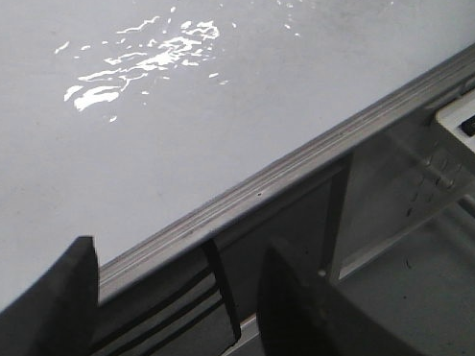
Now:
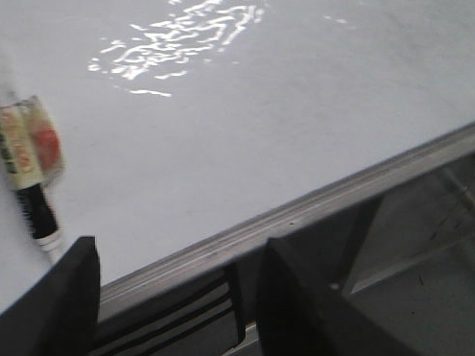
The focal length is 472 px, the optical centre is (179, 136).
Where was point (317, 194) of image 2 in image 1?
[278, 162]
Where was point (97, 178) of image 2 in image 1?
[67, 171]
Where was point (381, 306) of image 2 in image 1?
[374, 294]
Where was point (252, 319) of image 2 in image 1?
[249, 315]
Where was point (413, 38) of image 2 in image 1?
[342, 8]
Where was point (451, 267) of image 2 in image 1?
[435, 246]
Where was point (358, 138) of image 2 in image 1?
[308, 105]
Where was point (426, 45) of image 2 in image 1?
[356, 12]
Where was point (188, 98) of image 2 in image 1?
[144, 84]
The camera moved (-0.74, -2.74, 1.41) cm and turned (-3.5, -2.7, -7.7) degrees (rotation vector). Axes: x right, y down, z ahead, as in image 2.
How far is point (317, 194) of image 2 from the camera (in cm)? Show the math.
In image 1: (278, 162)
Lens distortion: small
With the camera's turn undone = (278, 162) rotated by (3.5, 2.7, 7.7) degrees = (299, 148)
Disparity in y = 148 − 194 = -46 px
Pixels from centre = 148 − 136 = 12 px
Depth = (focal length × move down − pixels from centre × move ahead) ÷ disparity = (472 × (-2.74) − 12 × 1.41) ÷ (-46) = (-1293.28 − 16.92) ÷ (-46) = -1310.2 ÷ (-46) = 28.5 cm
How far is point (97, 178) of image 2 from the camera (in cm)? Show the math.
In image 1: (67, 171)
Lens distortion: small
With the camera's turn undone = (67, 171) rotated by (3.5, 2.7, 7.7) degrees = (89, 128)
Disparity in y = 128 − 178 = -50 px
Pixels from centre = 128 − 136 = -8 px
Depth = (focal length × move down − pixels from centre × move ahead) ÷ disparity = (472 × (-2.74) − (-8) × 1.41) ÷ (-50) = (-1293.28 − (-11.28)) ÷ (-50) = -1282 ÷ (-50) = 25.6 cm
